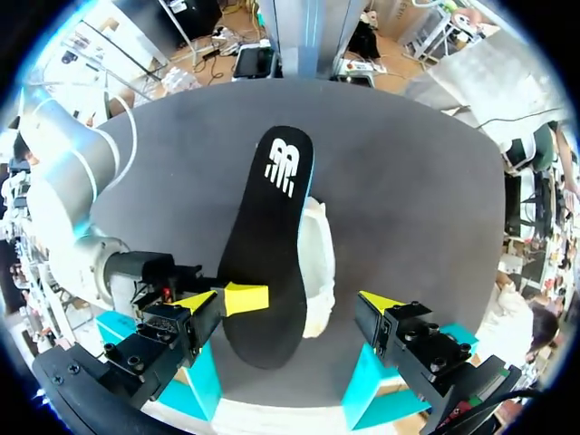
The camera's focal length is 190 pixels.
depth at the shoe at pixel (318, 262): 13 inches
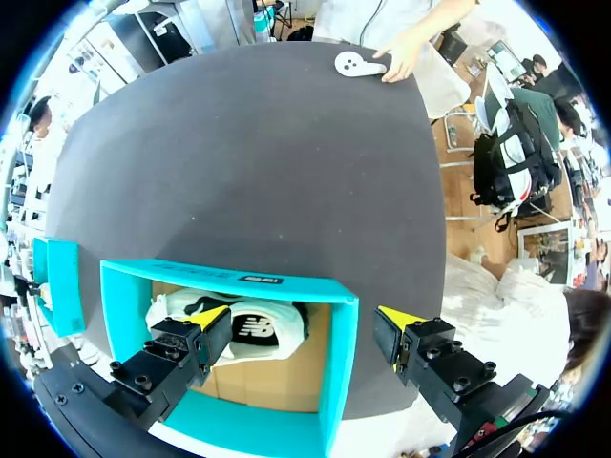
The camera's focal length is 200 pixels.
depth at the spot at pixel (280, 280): 11 inches
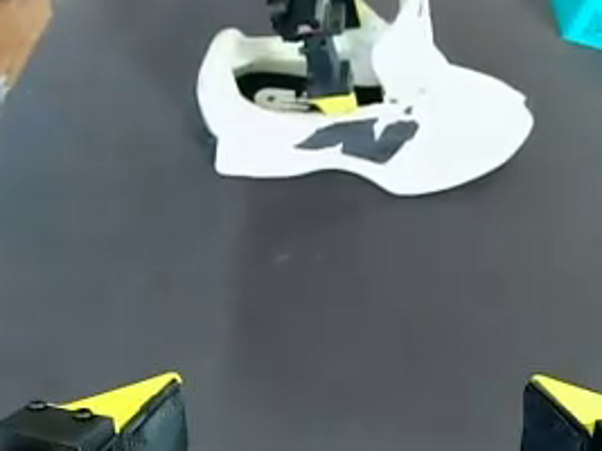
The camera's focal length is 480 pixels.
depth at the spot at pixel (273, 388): 14 inches
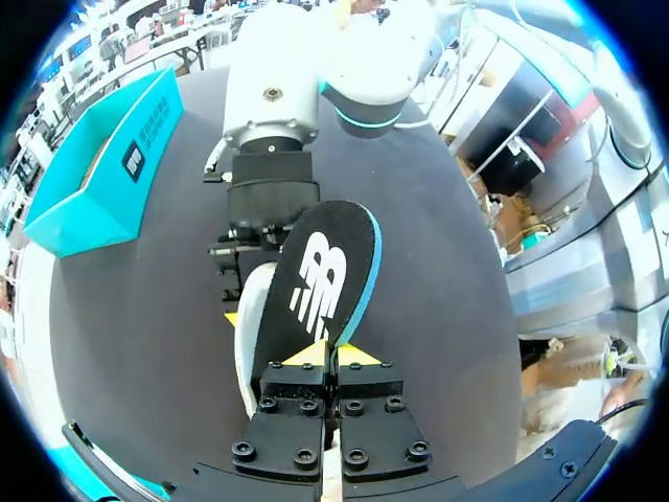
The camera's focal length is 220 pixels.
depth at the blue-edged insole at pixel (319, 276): 5 inches
